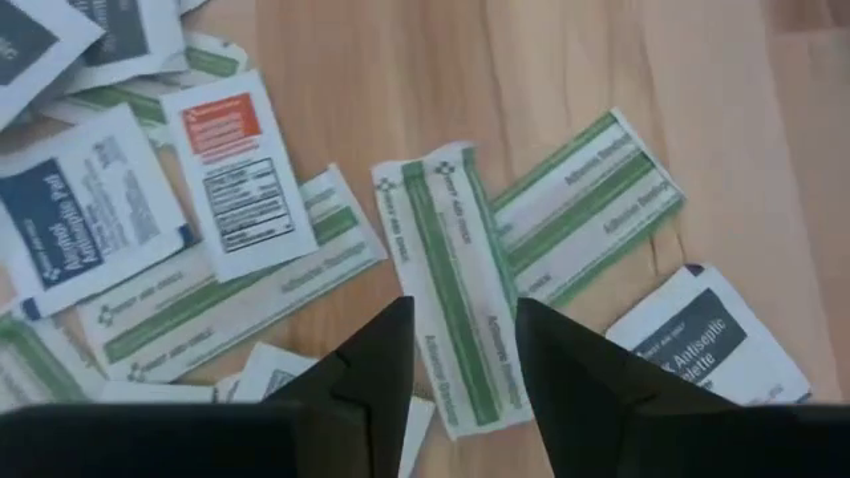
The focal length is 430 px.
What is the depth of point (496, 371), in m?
0.13
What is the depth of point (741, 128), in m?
0.15
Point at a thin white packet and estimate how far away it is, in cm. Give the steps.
Position in the image: (96, 225)
Opposite edges: (49, 140), (113, 284)
Apparent span = √((113 - 49)² + (284 - 140)²) = 158 px
Physical span ≈ 4.9 cm
Depth = focal length × physical span / apparent span = 430 × 4.9 / 158 = 13.3 cm
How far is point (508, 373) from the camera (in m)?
0.13
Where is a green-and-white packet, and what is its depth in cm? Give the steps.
Position in the image: (453, 271)
Opposite edges: (421, 161), (499, 428)
Apparent span = √((499 - 421)² + (428 - 161)²) = 278 px
Physical span ≈ 8.7 cm
Depth = focal length × physical span / apparent span = 430 × 8.7 / 278 = 13.5 cm
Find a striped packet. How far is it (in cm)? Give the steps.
Position in the image: (594, 199)
Opposite edges: (510, 267), (651, 154)
Apparent span = √((651 - 510)² + (267 - 154)²) = 181 px
Physical span ≈ 6.2 cm
Depth = focal length × physical span / apparent span = 430 × 6.2 / 181 = 14.7 cm
